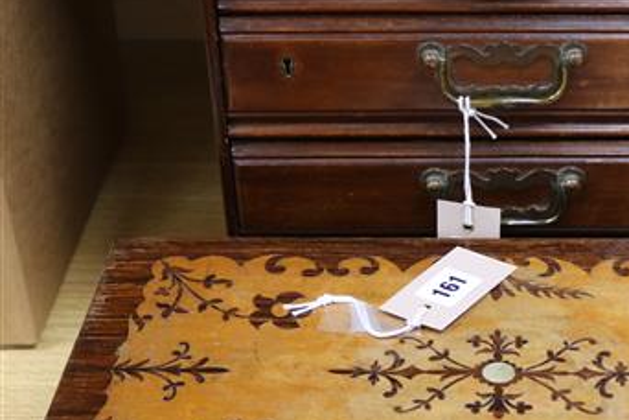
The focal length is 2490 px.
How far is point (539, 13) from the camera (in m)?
1.313
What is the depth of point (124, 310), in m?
1.210
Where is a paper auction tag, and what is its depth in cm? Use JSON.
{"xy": [449, 288], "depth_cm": 122.1}
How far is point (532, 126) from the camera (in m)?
1.344
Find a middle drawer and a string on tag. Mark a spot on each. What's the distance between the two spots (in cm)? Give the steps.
Middle drawer: pixel (503, 67), depth ≈ 132.4 cm
String on tag: pixel (359, 315), depth ≈ 120.4 cm
Gap in the image plane ≈ 14.7 cm
Depth gap = 132.4 - 120.4 = 12.0 cm
Straight-line distance = √(gap in the image plane² + depth gap²) = √(14.7² + 12.0²) = 19.0 cm
